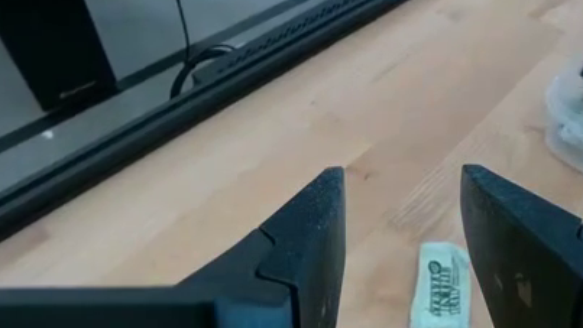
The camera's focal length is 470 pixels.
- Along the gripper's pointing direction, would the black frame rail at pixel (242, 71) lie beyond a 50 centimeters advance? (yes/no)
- no
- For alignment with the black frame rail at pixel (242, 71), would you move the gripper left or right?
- From what I can see, left.
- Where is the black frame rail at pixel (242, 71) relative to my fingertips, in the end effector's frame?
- It's 10.8 centimeters left, 5.7 centimeters down and 28.2 centimeters forward in the gripper's frame.
